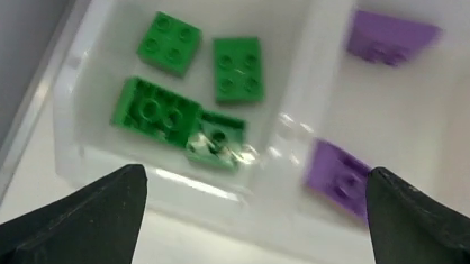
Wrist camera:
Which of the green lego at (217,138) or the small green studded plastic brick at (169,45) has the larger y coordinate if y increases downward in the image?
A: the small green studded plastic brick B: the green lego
B
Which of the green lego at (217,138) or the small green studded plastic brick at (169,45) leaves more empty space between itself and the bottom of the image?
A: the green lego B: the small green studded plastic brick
B
